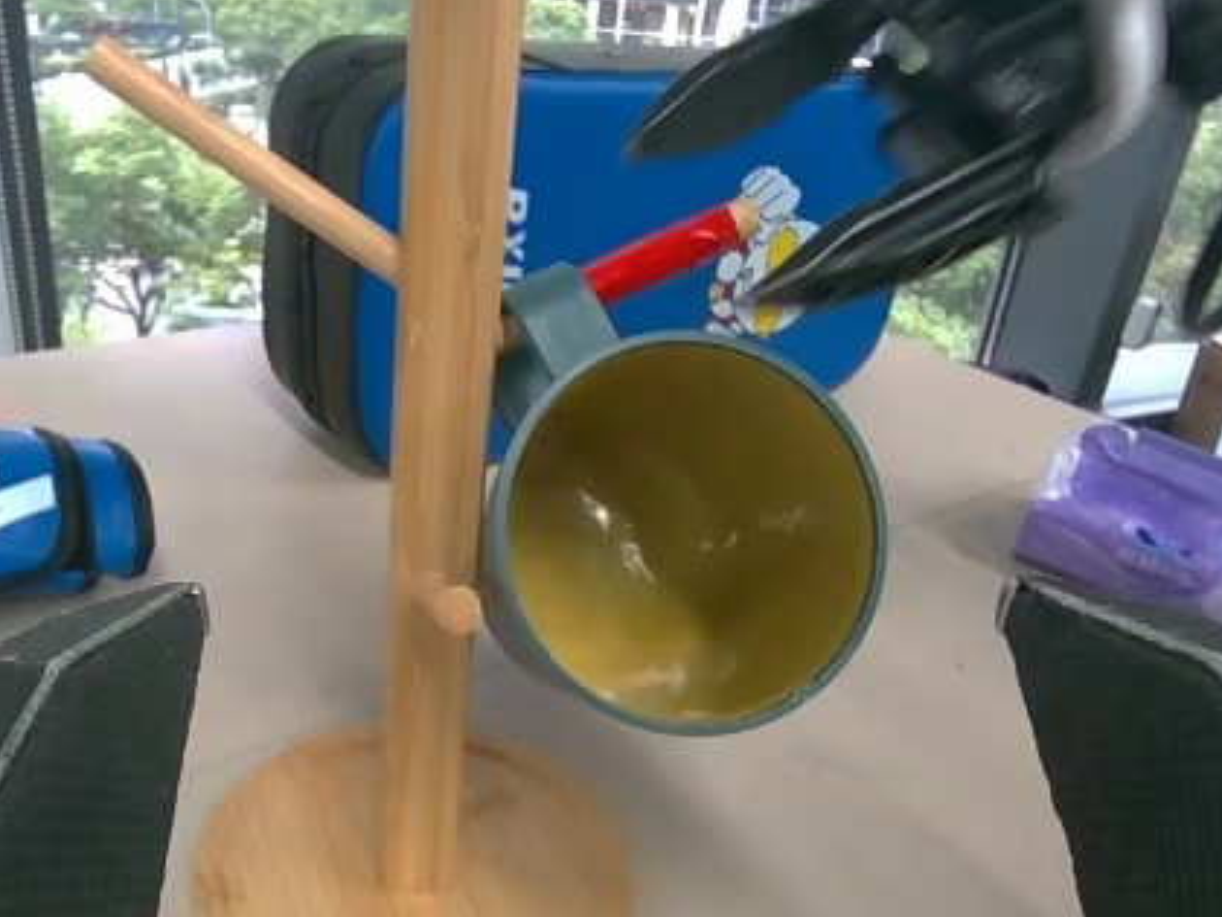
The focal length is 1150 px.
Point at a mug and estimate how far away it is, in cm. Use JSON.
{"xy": [682, 574], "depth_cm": 29.2}
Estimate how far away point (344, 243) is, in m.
0.234
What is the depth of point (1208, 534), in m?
0.465
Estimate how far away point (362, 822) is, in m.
0.310
